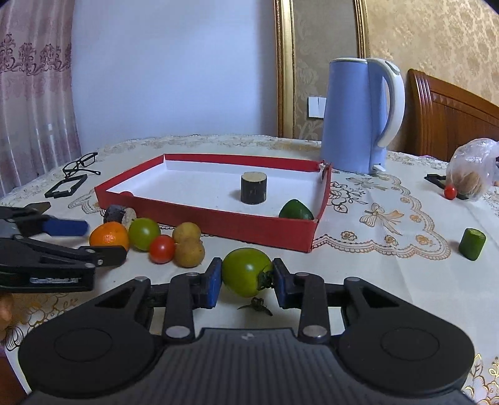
> Not the pixel distance, the real one: how far is the green tomato at x=246, y=272 from the red tray at x=218, y=220?
10.9 centimeters
> Does the dark cylinder fit in 5.4 centimeters of space side to side? Write 1 for yes and 0 for no.
1
> How far is the red tray from me, looking through this camera?
23.1 centimeters
> the blue kettle or the dark cylinder nearer to camera
the dark cylinder
